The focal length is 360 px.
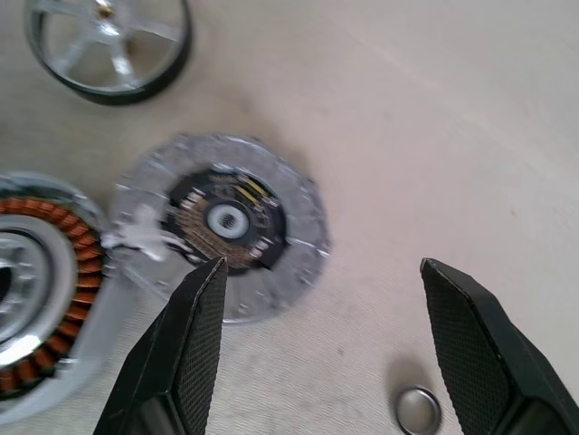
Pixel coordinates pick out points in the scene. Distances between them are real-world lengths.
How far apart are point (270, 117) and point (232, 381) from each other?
0.438ft

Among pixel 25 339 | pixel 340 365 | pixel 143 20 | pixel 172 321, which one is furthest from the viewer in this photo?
pixel 143 20

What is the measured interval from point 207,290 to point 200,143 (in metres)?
0.101

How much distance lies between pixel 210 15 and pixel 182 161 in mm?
124

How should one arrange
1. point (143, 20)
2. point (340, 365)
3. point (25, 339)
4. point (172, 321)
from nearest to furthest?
point (172, 321) < point (25, 339) < point (340, 365) < point (143, 20)

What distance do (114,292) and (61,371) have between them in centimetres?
3.1

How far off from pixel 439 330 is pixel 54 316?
128 millimetres

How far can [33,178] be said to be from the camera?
14.8 cm

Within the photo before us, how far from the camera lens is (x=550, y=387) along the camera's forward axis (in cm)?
6.0

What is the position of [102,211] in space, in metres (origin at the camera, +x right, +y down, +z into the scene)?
(-0.087, -0.002, 0.168)

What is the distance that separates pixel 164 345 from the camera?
7.0cm

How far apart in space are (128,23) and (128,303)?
0.144 m

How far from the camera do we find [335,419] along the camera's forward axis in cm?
14.2

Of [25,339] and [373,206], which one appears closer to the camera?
[25,339]

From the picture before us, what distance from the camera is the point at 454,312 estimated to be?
8.4 cm

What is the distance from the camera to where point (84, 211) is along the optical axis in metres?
0.149

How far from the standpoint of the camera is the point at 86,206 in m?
0.149

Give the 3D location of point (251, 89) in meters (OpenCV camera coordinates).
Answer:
(-0.020, -0.072, 0.205)

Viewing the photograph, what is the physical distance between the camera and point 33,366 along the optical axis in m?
0.122

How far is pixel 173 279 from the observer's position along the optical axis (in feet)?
0.446

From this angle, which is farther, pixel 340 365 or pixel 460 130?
pixel 460 130

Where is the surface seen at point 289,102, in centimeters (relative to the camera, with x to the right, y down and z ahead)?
(0.2, -6.3, 20.1)

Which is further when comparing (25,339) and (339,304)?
(339,304)
